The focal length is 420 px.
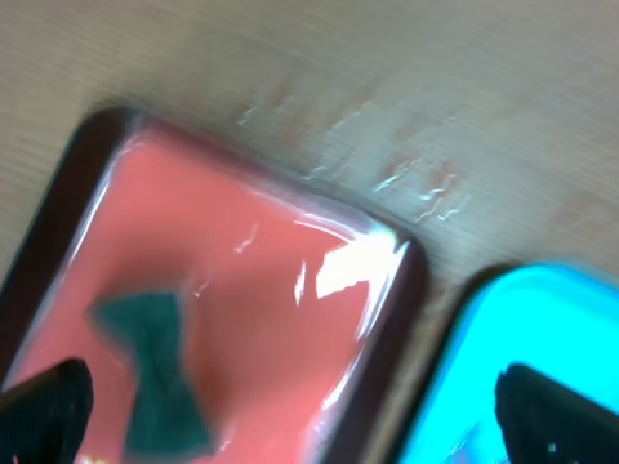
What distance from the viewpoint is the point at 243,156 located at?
9.00 inches

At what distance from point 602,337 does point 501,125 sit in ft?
0.467

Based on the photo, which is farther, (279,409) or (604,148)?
(604,148)

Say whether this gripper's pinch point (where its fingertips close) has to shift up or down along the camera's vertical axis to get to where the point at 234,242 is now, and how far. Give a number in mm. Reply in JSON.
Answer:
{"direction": "up", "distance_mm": 28}

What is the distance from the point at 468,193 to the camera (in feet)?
0.818

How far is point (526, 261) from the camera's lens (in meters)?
0.254

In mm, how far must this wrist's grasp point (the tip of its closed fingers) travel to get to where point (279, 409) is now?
152

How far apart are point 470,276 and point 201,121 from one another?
178mm

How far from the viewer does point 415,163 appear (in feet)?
0.805

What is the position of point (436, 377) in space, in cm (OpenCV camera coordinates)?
(7.4, 8.4, 24.5)

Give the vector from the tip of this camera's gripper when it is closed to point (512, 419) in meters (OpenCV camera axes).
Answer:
(0.048, 0.007, -0.004)

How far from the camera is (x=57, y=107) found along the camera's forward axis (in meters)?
0.221

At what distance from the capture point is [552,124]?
0.837ft

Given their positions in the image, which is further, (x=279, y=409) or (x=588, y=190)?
(x=588, y=190)

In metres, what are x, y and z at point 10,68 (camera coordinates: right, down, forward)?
(-0.161, -0.088, 0.218)

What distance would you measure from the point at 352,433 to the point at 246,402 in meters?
0.064

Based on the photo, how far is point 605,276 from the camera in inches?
10.25

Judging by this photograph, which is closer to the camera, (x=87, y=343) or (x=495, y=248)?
(x=87, y=343)

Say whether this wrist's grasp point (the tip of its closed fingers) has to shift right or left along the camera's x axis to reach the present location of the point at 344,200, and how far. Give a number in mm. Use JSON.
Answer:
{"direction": "right", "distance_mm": 24}

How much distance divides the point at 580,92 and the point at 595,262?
0.104 meters

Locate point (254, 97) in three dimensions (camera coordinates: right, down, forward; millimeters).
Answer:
(-31, -75, 234)

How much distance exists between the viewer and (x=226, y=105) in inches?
9.12

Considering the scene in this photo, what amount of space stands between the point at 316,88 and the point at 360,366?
0.159m

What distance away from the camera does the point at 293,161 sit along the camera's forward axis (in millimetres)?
236

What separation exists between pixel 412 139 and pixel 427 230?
5.3 centimetres
